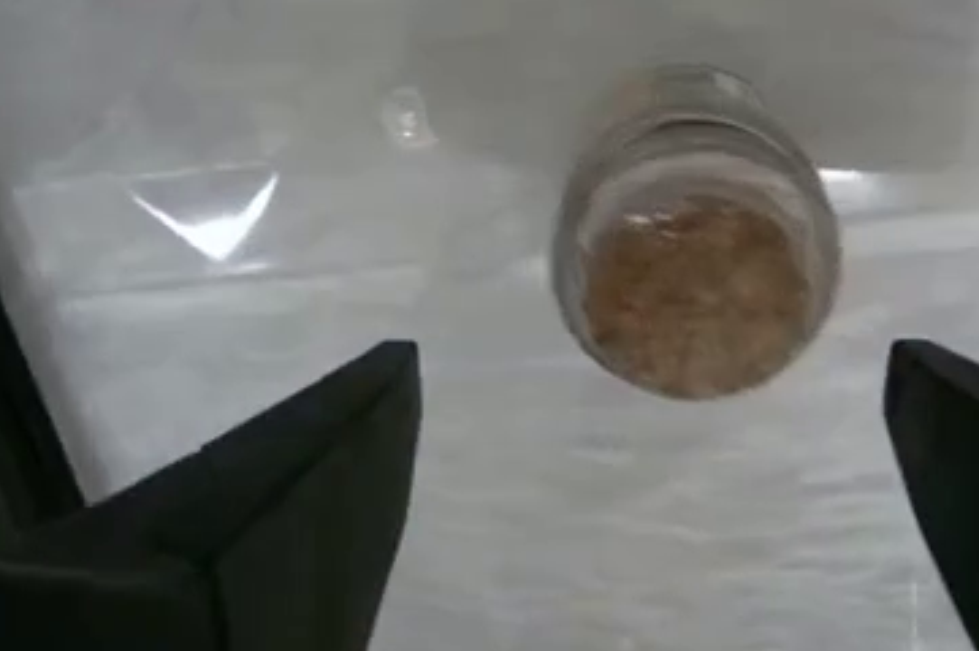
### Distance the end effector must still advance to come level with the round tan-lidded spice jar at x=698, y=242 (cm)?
0.7 centimetres.

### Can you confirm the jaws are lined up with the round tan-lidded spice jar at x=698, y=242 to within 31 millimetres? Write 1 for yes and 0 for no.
1

